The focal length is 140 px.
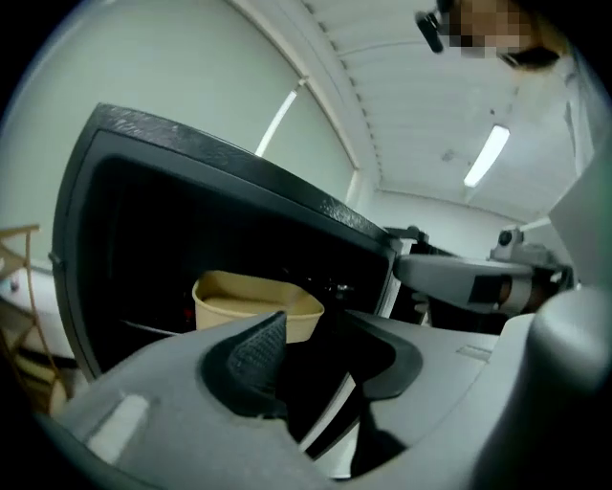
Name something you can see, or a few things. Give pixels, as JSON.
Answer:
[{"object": "beige container", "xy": [254, 302]}]

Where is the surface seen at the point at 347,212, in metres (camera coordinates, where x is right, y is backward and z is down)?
(0.037, -0.130, -0.028)

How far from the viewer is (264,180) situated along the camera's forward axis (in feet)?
0.295

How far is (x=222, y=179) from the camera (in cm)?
7.8

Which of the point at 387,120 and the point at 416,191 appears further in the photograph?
the point at 416,191

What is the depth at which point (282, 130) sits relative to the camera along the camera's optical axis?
3.486ft

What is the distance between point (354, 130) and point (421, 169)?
59.46 inches

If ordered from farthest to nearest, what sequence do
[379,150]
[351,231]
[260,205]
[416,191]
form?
[416,191]
[379,150]
[351,231]
[260,205]

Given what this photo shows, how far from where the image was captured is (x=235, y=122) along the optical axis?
29.62 inches

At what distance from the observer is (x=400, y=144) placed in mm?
1765

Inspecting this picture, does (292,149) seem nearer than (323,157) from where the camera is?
Yes

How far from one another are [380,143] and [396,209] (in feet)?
4.925

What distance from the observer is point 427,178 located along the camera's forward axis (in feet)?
7.113

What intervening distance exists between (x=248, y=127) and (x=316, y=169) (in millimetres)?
927

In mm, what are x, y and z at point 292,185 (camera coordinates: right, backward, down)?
(-11, -99, -42)

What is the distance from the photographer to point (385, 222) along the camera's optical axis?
293.2 centimetres

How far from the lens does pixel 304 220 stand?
0.366 feet

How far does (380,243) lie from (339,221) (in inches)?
2.86
